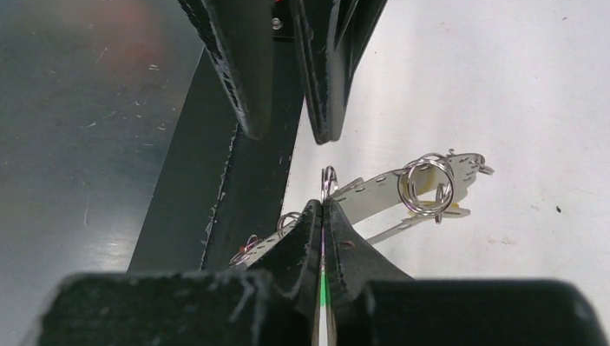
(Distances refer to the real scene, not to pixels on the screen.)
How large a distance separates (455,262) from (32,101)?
1.566 ft

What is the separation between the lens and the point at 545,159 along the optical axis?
33.7 centimetres

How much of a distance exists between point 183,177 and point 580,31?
0.445 m

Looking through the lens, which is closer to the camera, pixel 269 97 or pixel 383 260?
pixel 383 260

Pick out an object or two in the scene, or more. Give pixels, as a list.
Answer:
- yellowish tag (427, 179)

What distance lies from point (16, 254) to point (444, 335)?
447 mm

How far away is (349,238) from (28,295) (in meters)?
0.377

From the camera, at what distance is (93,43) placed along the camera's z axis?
1.493 ft

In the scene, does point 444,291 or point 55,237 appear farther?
point 55,237

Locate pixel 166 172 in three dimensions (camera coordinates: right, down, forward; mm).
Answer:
(-137, -1, 380)

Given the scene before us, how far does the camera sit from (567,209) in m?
0.319

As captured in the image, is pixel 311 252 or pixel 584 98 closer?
pixel 311 252

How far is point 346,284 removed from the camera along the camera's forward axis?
0.228ft

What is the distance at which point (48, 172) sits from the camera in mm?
398

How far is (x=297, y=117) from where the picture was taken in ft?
1.261

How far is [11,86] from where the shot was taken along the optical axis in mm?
445

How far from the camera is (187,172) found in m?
0.377

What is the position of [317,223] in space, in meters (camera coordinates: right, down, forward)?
(0.004, 0.016, 0.116)
